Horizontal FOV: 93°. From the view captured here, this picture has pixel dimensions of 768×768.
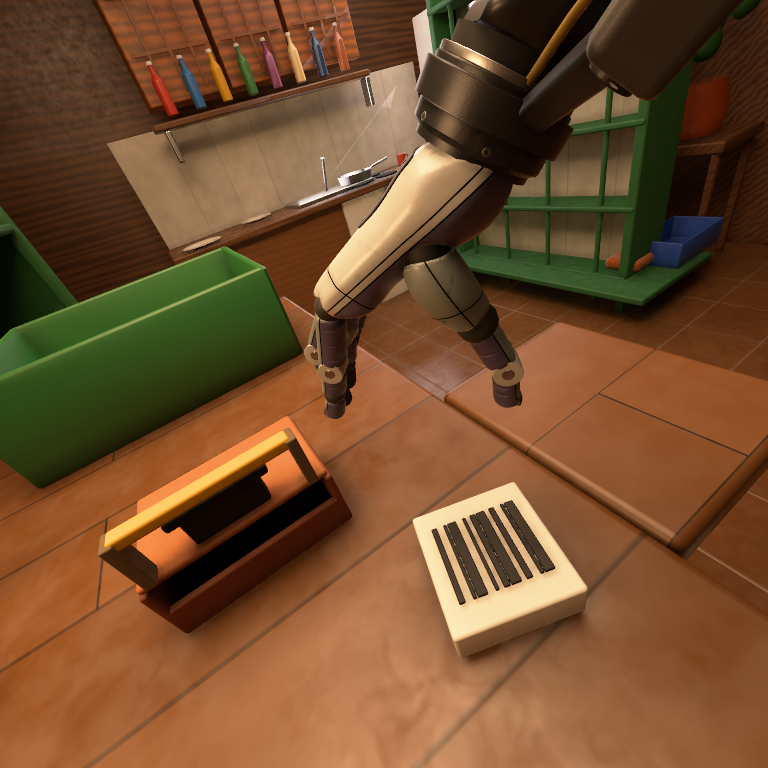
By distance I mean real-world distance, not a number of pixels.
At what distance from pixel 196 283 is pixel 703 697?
1.04m

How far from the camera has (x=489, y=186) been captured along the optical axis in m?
0.14

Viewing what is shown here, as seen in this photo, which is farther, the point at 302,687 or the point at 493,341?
the point at 302,687

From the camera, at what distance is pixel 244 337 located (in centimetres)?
64.5

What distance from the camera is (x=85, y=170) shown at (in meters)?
2.58

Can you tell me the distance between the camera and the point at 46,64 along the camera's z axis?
7.568ft

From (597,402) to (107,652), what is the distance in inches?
22.11

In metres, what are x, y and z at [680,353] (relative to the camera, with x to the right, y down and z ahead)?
(1.470, -0.151, 1.790)

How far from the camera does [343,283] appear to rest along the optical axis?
0.17 m

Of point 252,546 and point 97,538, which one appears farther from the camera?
point 97,538

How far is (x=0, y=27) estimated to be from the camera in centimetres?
216.3

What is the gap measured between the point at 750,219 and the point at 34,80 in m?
4.73

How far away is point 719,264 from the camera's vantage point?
91.95 inches

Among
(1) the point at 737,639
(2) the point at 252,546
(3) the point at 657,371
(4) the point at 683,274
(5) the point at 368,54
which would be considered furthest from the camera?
(5) the point at 368,54

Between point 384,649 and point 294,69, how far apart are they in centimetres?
327.3

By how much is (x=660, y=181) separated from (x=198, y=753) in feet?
8.48

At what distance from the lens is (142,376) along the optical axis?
585mm

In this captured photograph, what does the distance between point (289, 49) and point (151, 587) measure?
127.20 inches

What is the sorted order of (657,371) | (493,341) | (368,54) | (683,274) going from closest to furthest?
(493,341) < (657,371) < (683,274) < (368,54)

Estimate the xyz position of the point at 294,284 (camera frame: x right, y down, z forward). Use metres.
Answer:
(-0.691, -0.768, 2.786)

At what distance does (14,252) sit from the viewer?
1294mm

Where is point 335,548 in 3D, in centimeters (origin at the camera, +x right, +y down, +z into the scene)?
(-4.8, 16.4, 35.9)

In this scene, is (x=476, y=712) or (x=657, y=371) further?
(x=657, y=371)
